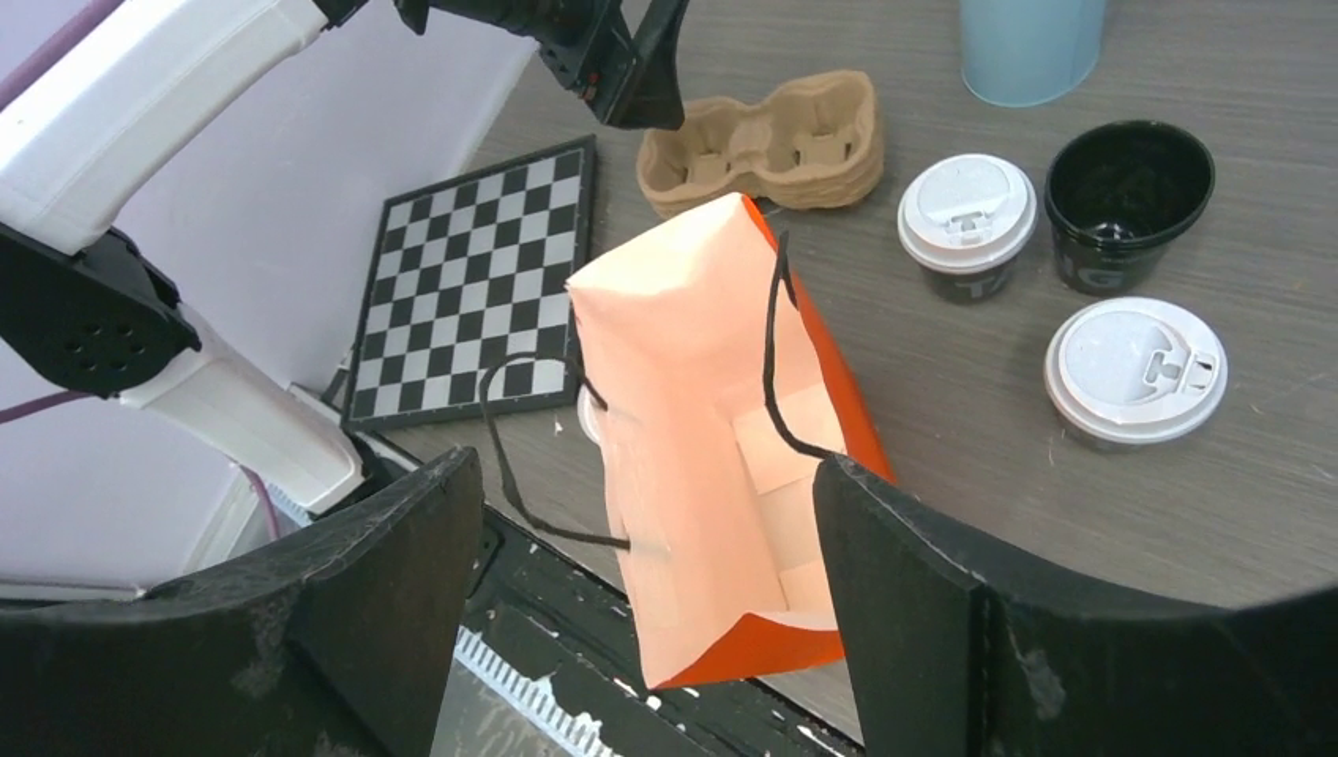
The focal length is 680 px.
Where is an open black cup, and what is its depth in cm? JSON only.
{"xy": [1130, 190], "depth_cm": 47.6}
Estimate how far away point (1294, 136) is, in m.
0.486
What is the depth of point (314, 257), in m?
0.832
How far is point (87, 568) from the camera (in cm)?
73.8
